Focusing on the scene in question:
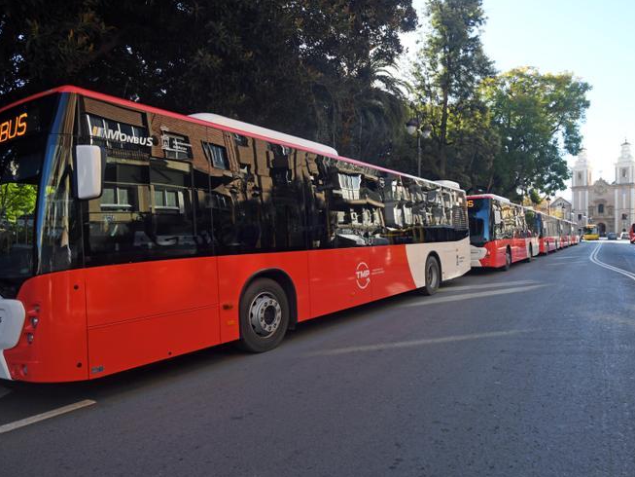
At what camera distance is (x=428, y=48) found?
26511 millimetres

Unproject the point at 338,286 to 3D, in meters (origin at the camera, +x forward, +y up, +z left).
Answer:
(7.88, -0.77, -0.35)

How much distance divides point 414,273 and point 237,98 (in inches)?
201

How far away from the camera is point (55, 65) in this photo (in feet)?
23.4

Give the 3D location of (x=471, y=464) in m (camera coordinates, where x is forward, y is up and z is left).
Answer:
(3.07, -1.43, -0.97)

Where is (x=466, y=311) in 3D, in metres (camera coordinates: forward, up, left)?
(8.79, -1.31, -2.70)

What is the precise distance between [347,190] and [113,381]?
182 inches

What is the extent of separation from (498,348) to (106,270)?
448cm

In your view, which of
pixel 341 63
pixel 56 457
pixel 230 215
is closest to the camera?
pixel 56 457

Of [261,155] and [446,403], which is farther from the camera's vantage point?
[261,155]

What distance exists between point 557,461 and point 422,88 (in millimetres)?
26562

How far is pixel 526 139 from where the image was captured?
35.9m

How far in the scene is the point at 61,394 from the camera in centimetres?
497

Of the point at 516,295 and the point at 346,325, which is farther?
the point at 516,295

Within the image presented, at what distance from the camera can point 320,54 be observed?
12036 millimetres

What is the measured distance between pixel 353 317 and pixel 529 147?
106ft

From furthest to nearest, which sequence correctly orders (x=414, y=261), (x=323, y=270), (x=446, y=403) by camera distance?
(x=414, y=261), (x=323, y=270), (x=446, y=403)

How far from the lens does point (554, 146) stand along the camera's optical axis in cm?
3808

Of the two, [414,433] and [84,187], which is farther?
[84,187]

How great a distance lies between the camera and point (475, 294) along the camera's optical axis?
439 inches

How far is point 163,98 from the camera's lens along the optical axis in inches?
410

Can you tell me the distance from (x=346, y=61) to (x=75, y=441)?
36.4 ft

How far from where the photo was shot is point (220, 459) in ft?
10.9
